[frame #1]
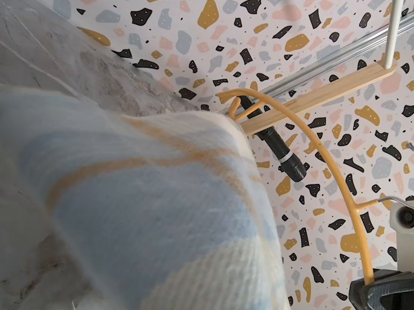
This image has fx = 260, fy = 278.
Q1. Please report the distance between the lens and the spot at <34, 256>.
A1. I'd say 293 mm.

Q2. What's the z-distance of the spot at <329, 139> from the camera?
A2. Approximately 720 mm.

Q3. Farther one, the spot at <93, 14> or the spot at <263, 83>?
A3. Looks like the spot at <263, 83>.

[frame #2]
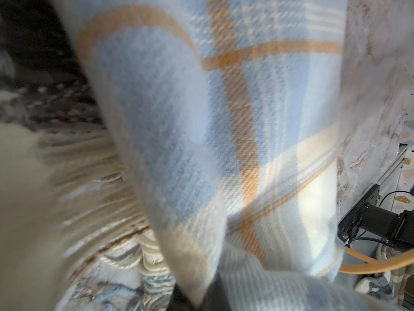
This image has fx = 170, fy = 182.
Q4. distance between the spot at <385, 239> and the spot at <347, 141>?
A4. roughly 279 mm

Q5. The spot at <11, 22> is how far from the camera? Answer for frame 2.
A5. 62 mm from the camera.

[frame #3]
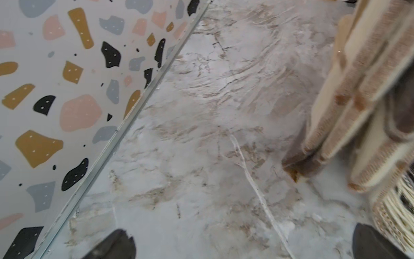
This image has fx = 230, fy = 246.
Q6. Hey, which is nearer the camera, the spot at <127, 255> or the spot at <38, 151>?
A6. The spot at <127, 255>, by the look of it.

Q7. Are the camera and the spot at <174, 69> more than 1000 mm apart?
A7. no

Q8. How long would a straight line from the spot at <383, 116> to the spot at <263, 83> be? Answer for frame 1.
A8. 353 mm

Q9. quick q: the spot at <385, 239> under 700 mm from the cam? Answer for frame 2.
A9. yes

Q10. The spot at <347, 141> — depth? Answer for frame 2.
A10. About 343 mm.

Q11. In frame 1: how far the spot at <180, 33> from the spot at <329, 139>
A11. I get 466 mm.

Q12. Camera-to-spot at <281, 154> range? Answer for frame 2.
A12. Close to 113 mm.

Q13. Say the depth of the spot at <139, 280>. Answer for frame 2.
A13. I'd estimate 162 mm.

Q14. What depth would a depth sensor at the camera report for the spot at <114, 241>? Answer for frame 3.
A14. Maybe 94 mm.

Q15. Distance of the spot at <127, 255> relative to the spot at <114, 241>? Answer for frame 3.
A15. That's roughly 11 mm.

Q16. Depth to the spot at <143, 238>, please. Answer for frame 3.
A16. It's 288 mm away.

